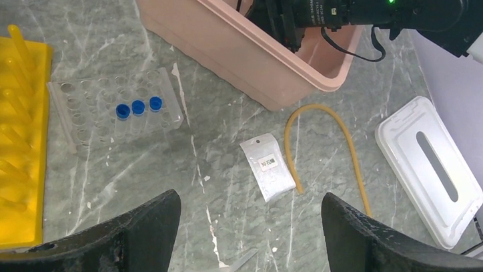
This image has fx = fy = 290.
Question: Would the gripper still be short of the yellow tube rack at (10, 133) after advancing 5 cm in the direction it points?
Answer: yes

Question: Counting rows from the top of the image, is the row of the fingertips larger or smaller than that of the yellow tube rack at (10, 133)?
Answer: The row number is larger for the fingertips.

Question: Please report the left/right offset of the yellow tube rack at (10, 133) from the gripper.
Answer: For the yellow tube rack at (10, 133): 226 mm to the left.

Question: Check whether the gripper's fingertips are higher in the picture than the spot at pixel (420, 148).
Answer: No.

